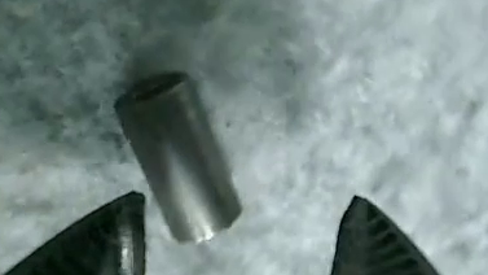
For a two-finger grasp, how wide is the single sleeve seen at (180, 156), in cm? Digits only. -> 1.8
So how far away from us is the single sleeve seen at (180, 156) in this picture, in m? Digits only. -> 0.126
